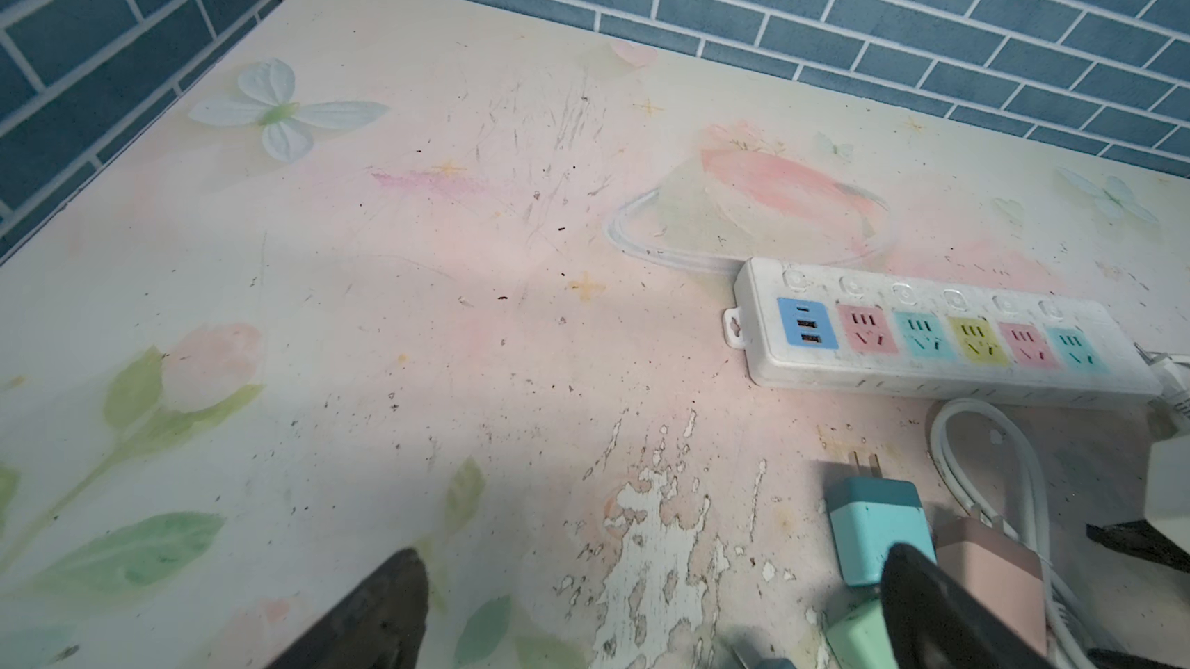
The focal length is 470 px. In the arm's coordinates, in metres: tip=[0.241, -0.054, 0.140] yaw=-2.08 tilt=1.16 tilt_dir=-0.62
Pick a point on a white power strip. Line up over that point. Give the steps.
White power strip: at (939, 339)
Spot straight below the gripper: (573, 625)
Error right in the image ≈ 0.220 m
Error up in the image ≈ 0.147 m
Image right, in the arm's axes = (cos(yaw), sin(yaw)) = (cos(-2.08), sin(-2.08)) = (-0.487, -0.873)
Image up, in the arm's axes = (-sin(yaw), cos(yaw)) = (0.873, -0.487)
Move = error right * image right + error up * image up = 0.220 * (-0.487, -0.873) + 0.147 * (0.873, -0.487) = (0.021, -0.264) m
New position = tip + move = (0.241, -0.054) + (0.021, -0.264) = (0.262, -0.318) m
Length of the move = sqrt(0.021^2 + (-0.264)^2) = 0.265 m
Already lined up (within 0.02 m)? 0.265 >= 0.02, so no
